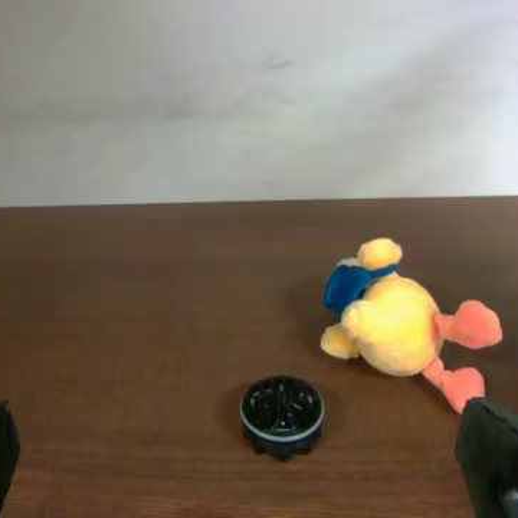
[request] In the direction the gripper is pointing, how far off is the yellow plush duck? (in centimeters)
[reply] Roughly 18.3 centimetres.
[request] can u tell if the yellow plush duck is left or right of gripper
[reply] Right, as far as I can tell.
